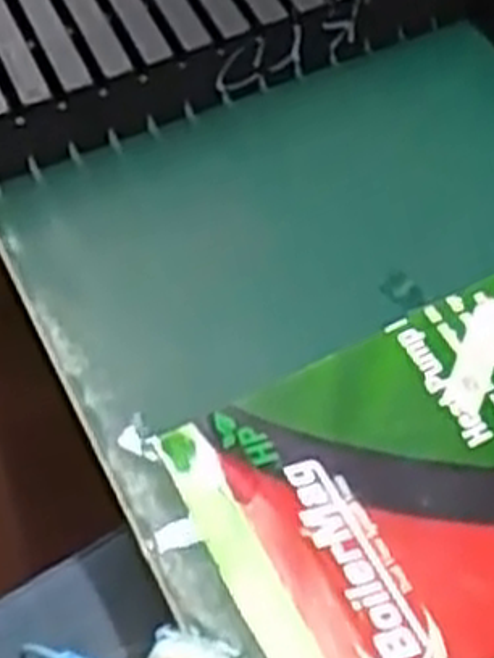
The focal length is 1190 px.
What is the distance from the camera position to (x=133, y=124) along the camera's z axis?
44.5cm

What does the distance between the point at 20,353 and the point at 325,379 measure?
0.366 m

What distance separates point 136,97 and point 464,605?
0.217 meters

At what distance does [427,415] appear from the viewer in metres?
0.368

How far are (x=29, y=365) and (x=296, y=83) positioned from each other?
320 mm

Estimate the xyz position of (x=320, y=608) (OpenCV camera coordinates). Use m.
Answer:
(0.021, 0.077, 0.335)

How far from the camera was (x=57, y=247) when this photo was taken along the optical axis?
0.423 metres

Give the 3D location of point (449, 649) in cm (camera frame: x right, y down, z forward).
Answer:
(5.5, 8.6, 32.5)

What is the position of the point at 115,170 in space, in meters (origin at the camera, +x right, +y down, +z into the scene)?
(-0.049, -0.060, 0.446)

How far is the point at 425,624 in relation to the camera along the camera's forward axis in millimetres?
331

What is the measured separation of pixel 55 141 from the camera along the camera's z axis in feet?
1.437

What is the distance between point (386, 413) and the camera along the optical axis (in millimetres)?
370

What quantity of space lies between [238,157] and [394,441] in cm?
13.7

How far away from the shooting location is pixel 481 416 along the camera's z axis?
0.367 m

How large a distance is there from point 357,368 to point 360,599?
7.6 cm

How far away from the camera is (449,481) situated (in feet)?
1.169

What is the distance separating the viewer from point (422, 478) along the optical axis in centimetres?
35.8

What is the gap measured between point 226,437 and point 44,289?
8.8 cm
